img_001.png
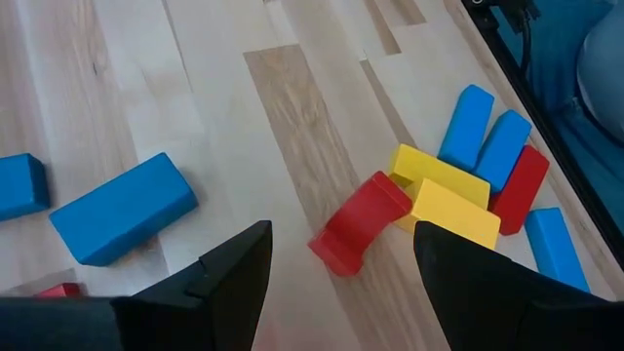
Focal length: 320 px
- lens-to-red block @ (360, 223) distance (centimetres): 20.3
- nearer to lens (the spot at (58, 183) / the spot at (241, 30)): spot at (58, 183)
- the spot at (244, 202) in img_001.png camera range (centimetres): 20.1
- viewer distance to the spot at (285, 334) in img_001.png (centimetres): 18.3
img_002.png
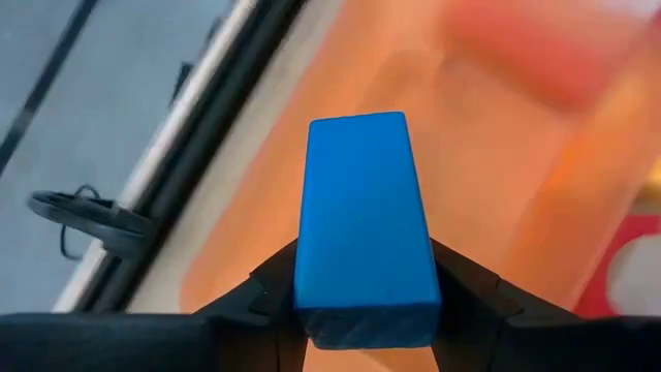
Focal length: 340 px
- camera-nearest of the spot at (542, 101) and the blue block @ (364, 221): blue block @ (364, 221)
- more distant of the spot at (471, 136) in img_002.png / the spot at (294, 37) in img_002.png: spot at (294, 37) in img_002.png
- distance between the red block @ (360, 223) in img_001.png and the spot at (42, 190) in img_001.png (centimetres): 18.2
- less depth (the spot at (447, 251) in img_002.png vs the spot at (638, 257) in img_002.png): spot at (447, 251) in img_002.png
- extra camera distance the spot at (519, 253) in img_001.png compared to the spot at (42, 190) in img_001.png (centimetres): 6.8
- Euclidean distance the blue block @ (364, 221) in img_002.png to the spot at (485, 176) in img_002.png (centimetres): 12.5
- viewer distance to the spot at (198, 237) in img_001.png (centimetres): 18.8
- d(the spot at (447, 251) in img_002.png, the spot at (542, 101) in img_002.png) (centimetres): 13.1
